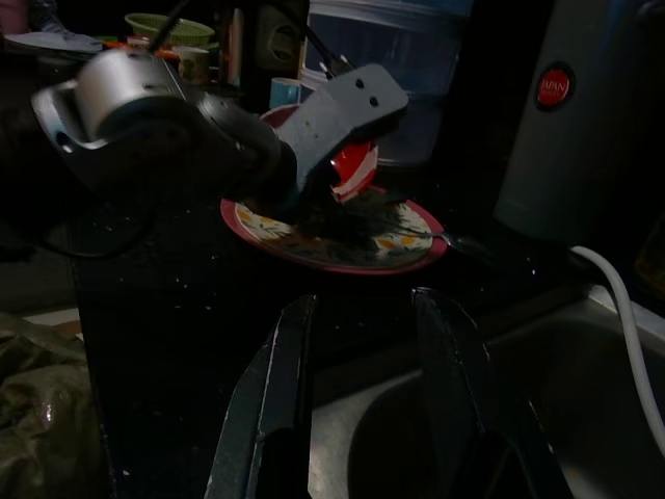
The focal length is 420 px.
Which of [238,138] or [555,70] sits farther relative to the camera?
[555,70]

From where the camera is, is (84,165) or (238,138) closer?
(84,165)

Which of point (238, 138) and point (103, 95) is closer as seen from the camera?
point (103, 95)

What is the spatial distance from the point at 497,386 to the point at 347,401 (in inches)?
8.19

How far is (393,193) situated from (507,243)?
0.13 metres

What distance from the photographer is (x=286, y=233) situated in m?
0.38

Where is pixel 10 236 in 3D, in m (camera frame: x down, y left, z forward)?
(-0.003, 0.165, 0.215)

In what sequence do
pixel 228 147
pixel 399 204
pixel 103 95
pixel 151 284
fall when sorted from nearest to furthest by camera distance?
pixel 103 95 < pixel 228 147 < pixel 151 284 < pixel 399 204

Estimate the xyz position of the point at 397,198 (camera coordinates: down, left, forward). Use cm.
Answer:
(-4.9, -7.3, 46.1)

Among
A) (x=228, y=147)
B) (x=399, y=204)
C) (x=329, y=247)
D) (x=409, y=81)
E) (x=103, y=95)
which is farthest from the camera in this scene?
(x=409, y=81)

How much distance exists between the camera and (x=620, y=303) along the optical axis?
39.3 centimetres

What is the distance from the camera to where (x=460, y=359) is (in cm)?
7.8

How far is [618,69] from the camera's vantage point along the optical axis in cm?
37.0

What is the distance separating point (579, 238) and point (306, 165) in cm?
32.4

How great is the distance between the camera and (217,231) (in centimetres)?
37.0

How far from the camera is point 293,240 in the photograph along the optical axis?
0.37 metres

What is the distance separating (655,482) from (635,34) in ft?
1.30

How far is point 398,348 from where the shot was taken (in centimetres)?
29.7

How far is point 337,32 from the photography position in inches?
21.57

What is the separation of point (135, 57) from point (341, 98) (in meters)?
0.14

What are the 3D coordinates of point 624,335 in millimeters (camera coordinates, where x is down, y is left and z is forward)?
(87, -273, 383)

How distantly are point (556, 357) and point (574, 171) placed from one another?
184mm

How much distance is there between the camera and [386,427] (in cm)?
27.1
